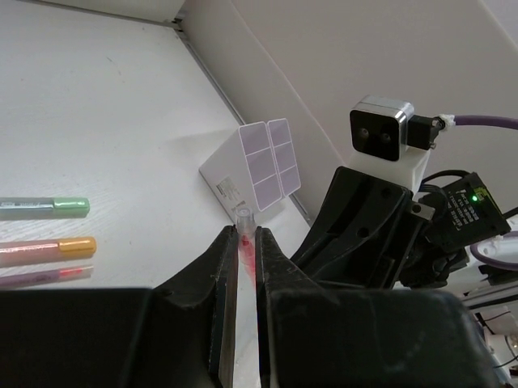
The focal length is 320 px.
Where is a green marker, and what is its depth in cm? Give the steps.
Pixel: (13, 208)
Edge pixels: (44, 198), (45, 219)
Size in pixels = sqrt((45 - 44)**2 + (219 - 198)**2) = 21 px
True size ~ 2.5 cm
Depth = focal length * true size / size in pixels = 320 * 2.5 / 21 = 38.1 cm
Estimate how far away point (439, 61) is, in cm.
63.2
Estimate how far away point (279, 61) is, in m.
0.792
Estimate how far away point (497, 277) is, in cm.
46.6
